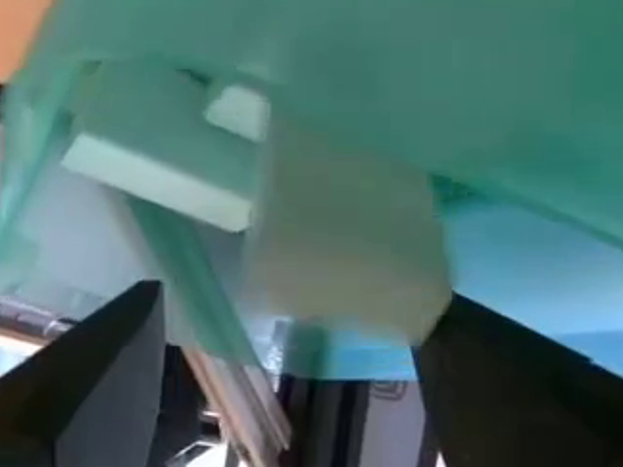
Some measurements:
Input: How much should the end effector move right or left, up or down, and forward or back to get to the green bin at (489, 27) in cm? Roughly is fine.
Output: right 3, up 5, forward 0
